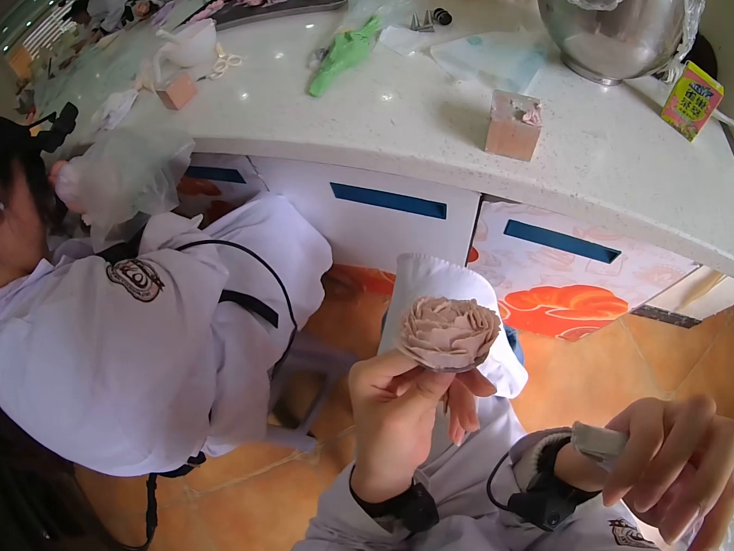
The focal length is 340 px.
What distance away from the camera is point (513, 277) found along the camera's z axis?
2.289 feet

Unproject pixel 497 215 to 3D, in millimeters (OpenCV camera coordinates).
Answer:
(213, -100, 519)

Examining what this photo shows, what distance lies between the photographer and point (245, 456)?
94.3cm

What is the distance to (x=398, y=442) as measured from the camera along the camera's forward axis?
200mm

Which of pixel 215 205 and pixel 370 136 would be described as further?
pixel 215 205

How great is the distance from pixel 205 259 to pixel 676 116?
2.238ft

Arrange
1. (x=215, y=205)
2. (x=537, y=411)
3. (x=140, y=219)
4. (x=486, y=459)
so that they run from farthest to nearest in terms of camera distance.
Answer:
1. (x=537, y=411)
2. (x=215, y=205)
3. (x=486, y=459)
4. (x=140, y=219)

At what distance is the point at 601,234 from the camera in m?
0.438

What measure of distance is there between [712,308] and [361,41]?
4.266 feet

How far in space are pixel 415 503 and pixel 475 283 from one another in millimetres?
283

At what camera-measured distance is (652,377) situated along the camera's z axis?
0.831 metres

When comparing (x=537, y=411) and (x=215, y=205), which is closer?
(x=215, y=205)

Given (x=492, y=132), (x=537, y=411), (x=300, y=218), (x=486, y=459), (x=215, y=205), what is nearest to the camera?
(x=492, y=132)

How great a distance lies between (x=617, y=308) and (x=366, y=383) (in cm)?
72.5

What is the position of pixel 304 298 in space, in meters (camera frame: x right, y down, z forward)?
(-0.127, 0.046, 0.671)

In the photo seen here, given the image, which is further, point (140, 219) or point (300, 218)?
point (300, 218)

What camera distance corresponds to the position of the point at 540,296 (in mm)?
736

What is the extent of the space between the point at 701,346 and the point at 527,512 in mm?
1274

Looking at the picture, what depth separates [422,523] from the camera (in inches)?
10.94

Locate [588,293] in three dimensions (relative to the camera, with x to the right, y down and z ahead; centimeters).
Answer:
(49.8, 3.8, 63.8)

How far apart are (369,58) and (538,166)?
11.34 inches

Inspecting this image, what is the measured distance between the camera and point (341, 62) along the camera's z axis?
384mm

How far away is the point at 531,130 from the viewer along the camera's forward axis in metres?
0.267
